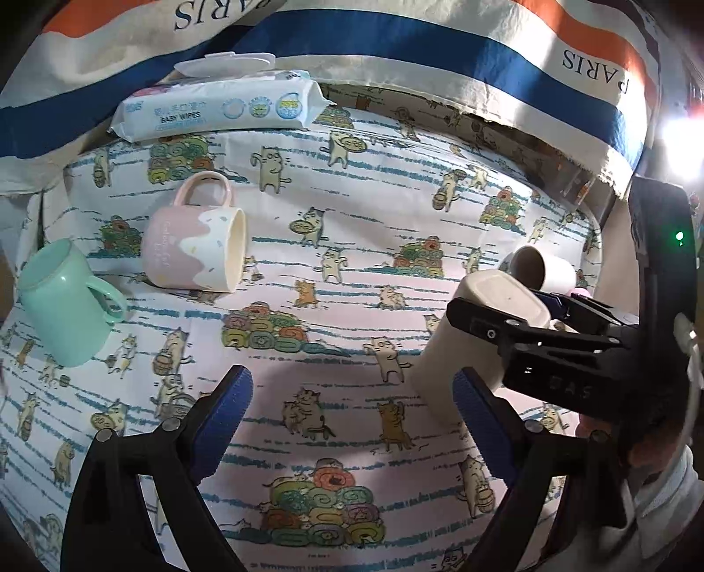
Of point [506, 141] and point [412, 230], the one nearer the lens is point [412, 230].
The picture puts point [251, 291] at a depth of 26.2 cm.
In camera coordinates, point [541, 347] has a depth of 9.7 cm.
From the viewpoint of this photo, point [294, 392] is 19.3 cm away.
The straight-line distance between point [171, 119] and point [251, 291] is 19.2 cm.
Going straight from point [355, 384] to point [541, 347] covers 14.5 cm.
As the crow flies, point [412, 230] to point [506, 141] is 32.2 cm.
